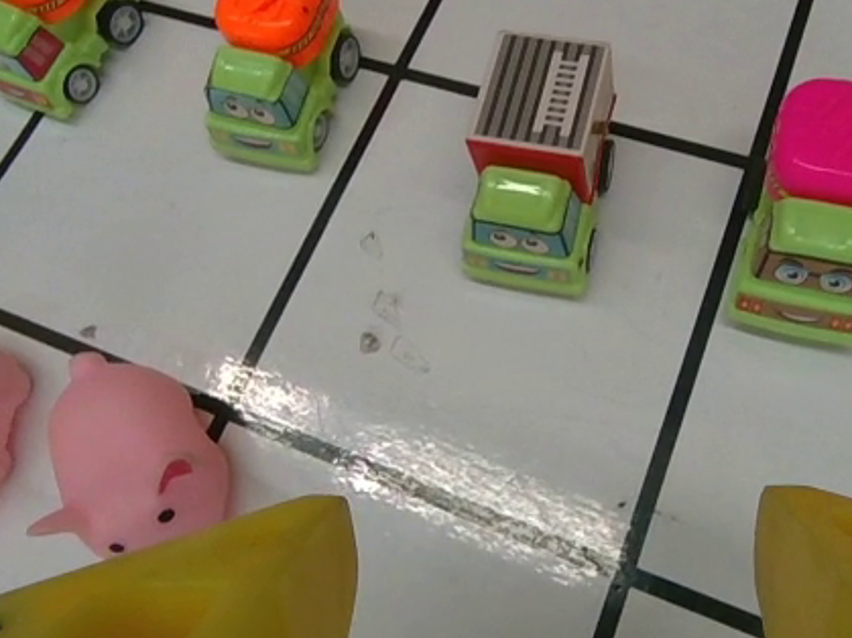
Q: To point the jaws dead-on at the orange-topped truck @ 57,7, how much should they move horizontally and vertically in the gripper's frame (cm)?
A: left 13.2, then up 3.3
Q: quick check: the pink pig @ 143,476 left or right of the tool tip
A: left
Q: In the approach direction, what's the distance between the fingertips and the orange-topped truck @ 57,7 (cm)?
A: 15.3
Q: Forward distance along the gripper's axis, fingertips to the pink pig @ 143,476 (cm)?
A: 5.5
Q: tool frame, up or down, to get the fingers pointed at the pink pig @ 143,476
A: down
